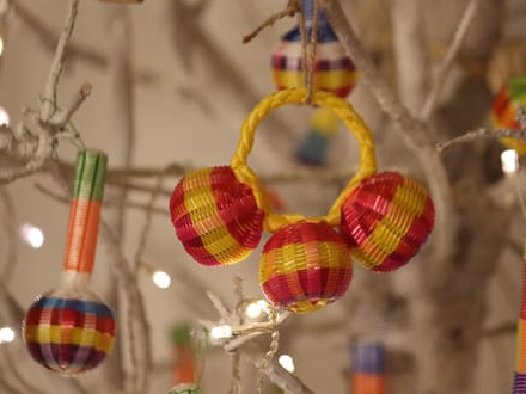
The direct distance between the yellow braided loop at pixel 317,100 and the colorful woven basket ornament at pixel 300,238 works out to 0.072 m.
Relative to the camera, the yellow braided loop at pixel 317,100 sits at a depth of 0.659 m.
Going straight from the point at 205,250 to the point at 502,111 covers 0.249 m.
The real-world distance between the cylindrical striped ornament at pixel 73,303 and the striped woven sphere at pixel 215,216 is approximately 0.081 m.
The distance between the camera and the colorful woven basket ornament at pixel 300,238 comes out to 0.628 m.
